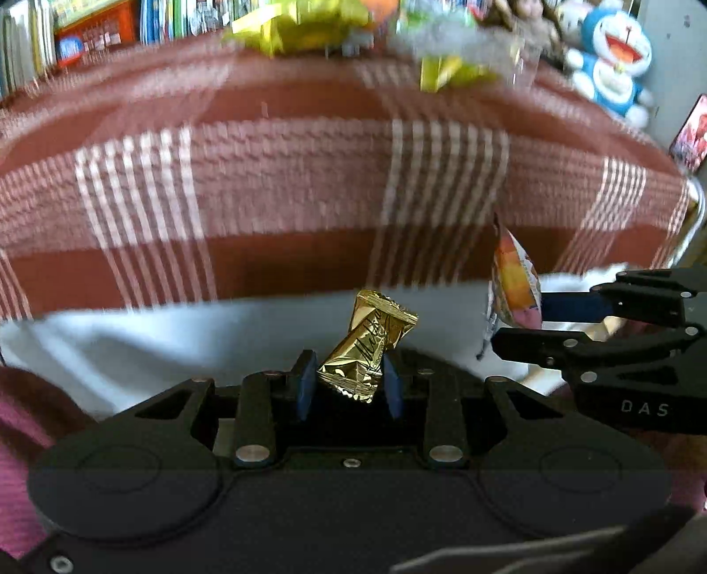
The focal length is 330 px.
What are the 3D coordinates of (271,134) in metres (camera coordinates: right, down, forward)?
(-0.046, -0.084, 0.175)

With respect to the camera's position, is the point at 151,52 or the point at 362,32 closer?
the point at 362,32

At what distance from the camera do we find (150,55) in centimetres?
30.2

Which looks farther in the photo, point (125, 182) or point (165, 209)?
point (165, 209)

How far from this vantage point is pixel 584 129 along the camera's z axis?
0.254 m

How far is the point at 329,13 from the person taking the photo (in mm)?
234

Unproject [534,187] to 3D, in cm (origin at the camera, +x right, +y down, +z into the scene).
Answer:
(14.4, -7.2, 22.5)

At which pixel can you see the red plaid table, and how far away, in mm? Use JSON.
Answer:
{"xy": [287, 177], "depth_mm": 194}

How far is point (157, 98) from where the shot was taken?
195 millimetres

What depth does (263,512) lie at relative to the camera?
43 mm

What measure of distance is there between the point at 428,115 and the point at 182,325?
1.175 ft

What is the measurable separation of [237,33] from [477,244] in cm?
33.2

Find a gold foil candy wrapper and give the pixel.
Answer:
(364, 353)

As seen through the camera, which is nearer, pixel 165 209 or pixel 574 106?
pixel 165 209

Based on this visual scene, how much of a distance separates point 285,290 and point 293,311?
0.122 metres

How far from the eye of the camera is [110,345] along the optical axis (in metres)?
0.384

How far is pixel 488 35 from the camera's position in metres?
0.253

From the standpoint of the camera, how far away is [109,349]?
391 mm

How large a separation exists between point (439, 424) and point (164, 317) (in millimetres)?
382
